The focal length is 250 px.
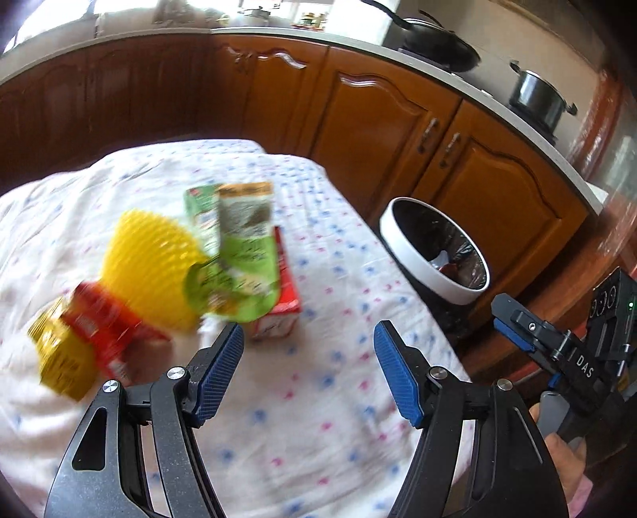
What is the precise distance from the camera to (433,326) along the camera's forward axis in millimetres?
241

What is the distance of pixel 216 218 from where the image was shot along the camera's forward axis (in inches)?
7.02

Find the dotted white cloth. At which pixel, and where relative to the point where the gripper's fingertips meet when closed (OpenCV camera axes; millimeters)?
(319, 399), offset (10, 68, 34)

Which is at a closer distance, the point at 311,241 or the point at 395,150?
the point at 311,241

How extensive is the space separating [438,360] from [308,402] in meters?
0.145

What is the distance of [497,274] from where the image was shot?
21.46 inches

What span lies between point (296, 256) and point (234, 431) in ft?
0.577

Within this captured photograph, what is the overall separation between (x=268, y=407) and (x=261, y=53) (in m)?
1.146

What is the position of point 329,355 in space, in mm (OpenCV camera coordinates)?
(19, 77, 192)

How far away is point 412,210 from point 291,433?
0.381 m

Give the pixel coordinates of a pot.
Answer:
(538, 96)

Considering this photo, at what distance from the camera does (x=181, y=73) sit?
0.949m

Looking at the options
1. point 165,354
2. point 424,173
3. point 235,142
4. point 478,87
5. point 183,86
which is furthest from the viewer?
point 183,86

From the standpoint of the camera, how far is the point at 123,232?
14.3 centimetres

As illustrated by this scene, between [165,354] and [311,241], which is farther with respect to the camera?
[311,241]

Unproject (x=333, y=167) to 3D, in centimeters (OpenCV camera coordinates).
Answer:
(9.2, -32.2, 79.2)

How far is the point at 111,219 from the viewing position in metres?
0.215

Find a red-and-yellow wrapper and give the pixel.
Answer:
[85,347]

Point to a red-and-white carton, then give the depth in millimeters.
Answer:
(285, 295), 169 millimeters

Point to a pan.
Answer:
(438, 44)

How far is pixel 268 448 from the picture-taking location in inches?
5.12

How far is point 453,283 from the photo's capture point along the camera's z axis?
0.833 ft

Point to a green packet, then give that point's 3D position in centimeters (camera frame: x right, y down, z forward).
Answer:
[243,259], at (-4.5, -0.2, 17.3)
